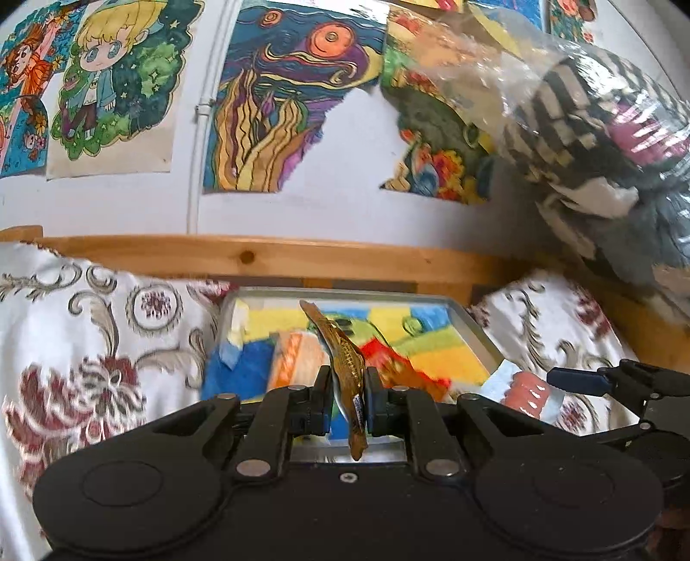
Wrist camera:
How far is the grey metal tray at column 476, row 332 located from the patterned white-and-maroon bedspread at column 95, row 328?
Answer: About 0.474 metres apart.
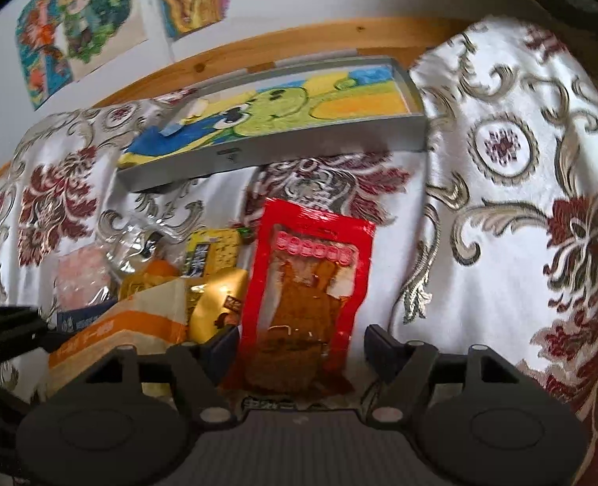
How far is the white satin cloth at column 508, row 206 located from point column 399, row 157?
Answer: About 0.105 metres apart.
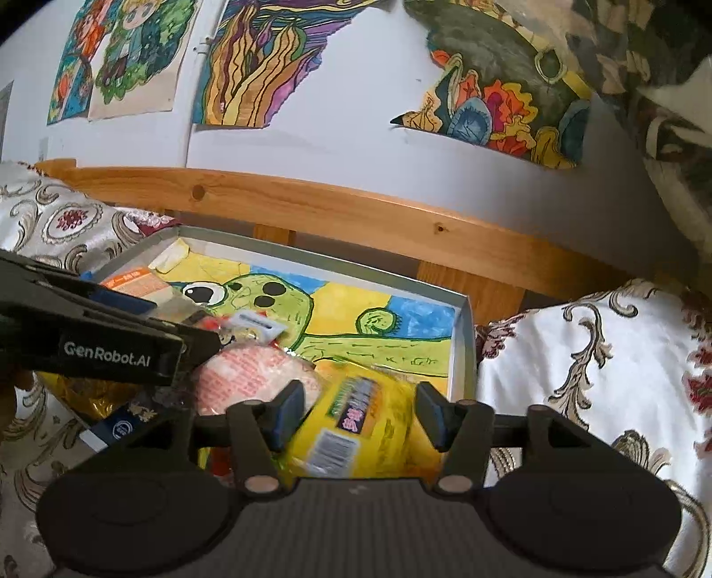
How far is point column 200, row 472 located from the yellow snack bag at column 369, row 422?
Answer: About 0.081 metres apart.
